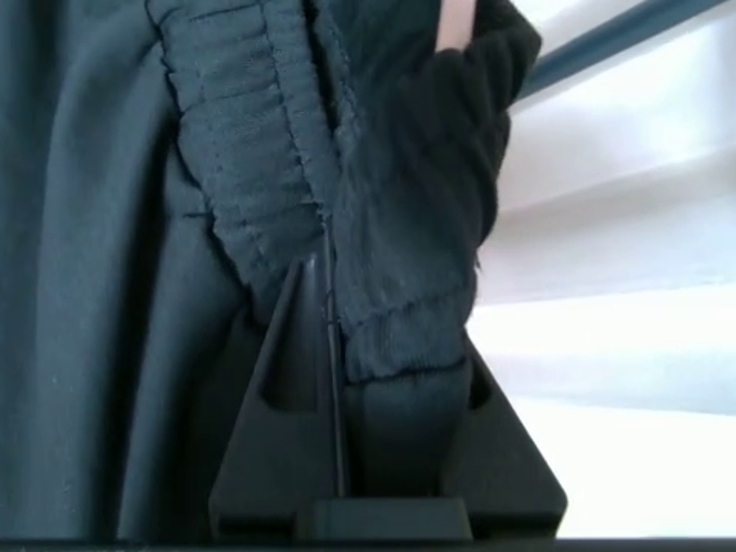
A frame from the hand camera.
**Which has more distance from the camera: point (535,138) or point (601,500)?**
Point (601,500).

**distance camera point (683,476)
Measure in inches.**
About 24 inches.

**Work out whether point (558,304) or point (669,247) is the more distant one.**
Point (558,304).

